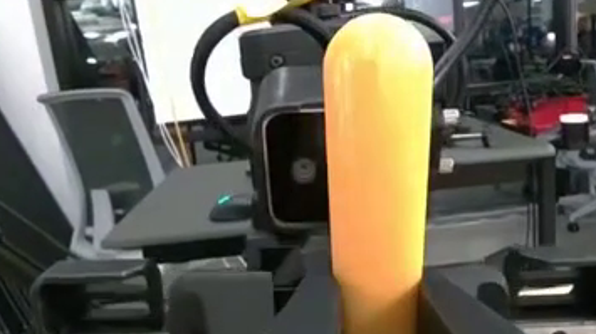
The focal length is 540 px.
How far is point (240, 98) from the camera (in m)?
2.55
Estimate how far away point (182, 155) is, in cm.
297.4
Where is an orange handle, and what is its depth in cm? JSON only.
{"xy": [378, 61], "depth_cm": 8.3}
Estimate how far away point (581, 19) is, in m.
3.35
